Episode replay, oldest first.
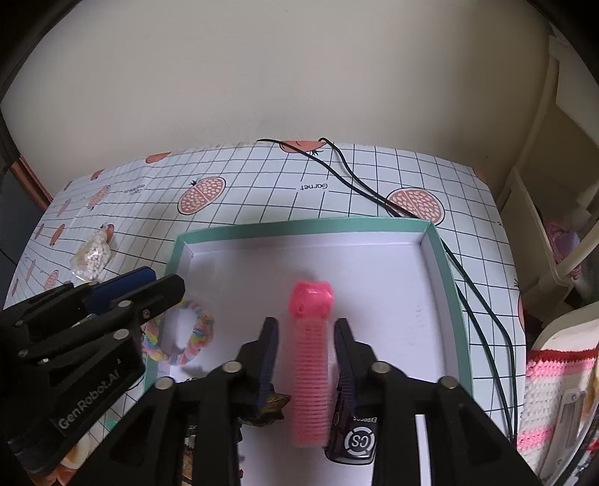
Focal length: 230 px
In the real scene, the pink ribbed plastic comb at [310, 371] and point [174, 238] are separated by 0.208 m, point to point.
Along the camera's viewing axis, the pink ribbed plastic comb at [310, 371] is 0.118 m out.
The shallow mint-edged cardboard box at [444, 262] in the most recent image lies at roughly 0.155 m from the camera.
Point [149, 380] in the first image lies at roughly 0.131 m from the camera.
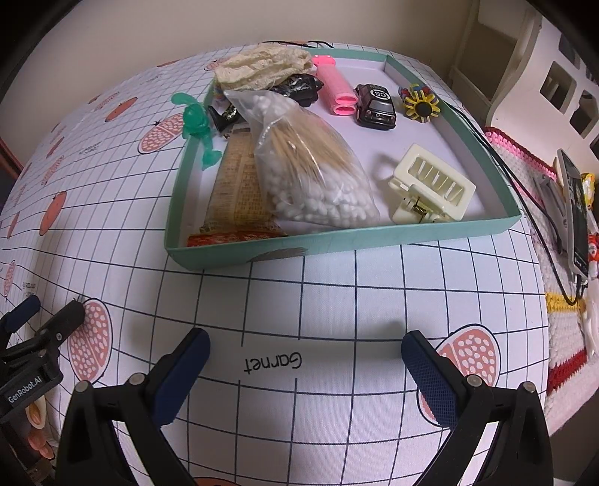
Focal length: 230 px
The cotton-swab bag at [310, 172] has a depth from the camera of 0.109 m.
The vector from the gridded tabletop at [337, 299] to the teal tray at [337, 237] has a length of 0.033 m.
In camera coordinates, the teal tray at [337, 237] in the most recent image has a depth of 0.114 m.
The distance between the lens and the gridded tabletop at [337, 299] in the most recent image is 0.121 m.
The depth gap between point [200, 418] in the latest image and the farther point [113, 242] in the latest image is 0.041 m.
